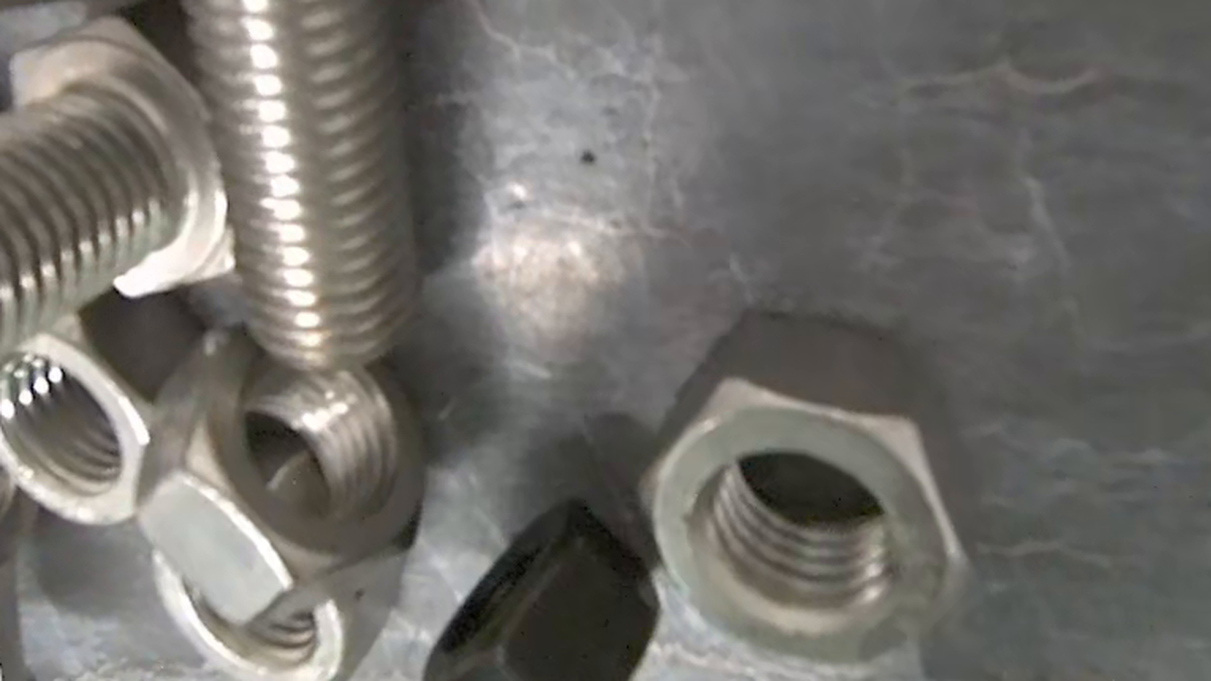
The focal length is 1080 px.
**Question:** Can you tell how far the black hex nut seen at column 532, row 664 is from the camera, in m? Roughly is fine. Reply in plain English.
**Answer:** The black hex nut seen at column 532, row 664 is at a depth of 0.09 metres.

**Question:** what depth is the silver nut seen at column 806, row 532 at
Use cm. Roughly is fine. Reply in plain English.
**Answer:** The silver nut seen at column 806, row 532 sits 10 centimetres from the camera.

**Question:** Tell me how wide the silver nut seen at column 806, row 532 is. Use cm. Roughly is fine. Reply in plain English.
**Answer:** The estimated width of the silver nut seen at column 806, row 532 is 2 centimetres.

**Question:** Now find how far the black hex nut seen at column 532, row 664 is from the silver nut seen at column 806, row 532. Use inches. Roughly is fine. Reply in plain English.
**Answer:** As the crow flies, the silver nut seen at column 806, row 532 to the black hex nut seen at column 532, row 664 is 1 inch.

